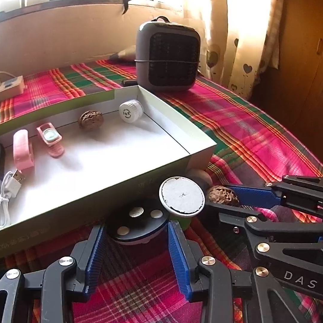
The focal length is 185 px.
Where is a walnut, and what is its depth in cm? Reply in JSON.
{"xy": [91, 119], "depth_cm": 19.5}
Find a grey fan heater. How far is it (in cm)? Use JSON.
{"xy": [168, 56], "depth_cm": 25.1}
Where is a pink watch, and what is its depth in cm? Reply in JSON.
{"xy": [49, 137], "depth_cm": 17.1}
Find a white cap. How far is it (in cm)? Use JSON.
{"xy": [131, 110], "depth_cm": 21.2}
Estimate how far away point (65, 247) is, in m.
0.123
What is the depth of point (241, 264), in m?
0.118
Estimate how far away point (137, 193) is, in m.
0.140
